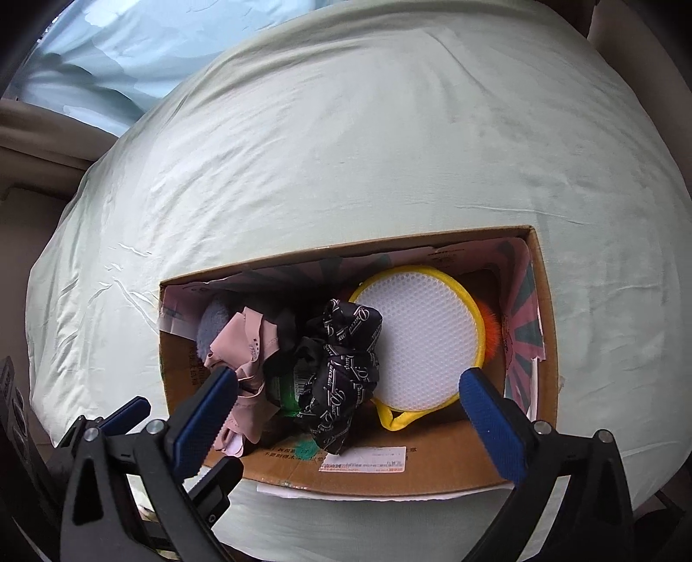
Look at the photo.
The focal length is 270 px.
Operator: What's the camera depth reading for the spot at pixel [377, 223]? Tell me briefly.
Robot: Looks like 9.9 inches.
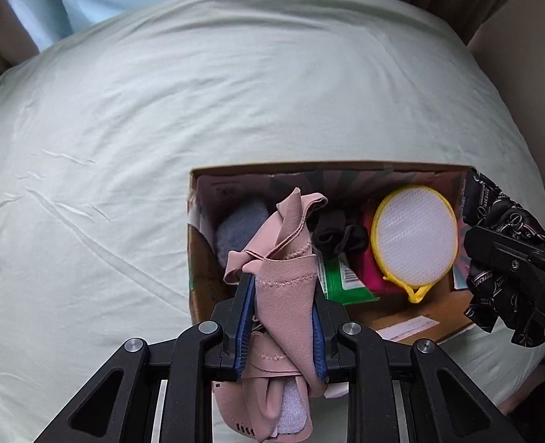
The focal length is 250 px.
Operator: What's the camera depth reading for the spot at pixel [332, 344]? Tell me briefly.
Robot: Looks like 2.9 inches.
